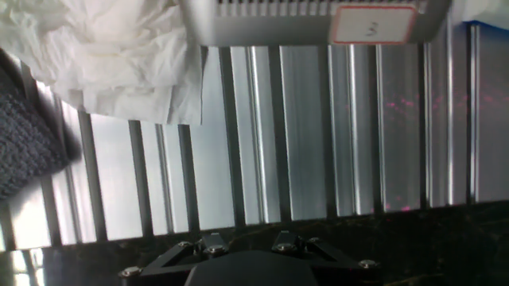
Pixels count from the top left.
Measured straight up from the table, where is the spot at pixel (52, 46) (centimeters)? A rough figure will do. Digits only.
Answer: 2
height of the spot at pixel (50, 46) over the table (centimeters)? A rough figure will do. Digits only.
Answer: 2
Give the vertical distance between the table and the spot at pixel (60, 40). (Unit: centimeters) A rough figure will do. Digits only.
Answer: 2
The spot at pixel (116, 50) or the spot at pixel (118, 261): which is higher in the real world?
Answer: spot at pixel (116, 50)
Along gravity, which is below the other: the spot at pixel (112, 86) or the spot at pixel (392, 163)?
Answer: spot at pixel (392, 163)
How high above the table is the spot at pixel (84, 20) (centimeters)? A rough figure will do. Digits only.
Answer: 2
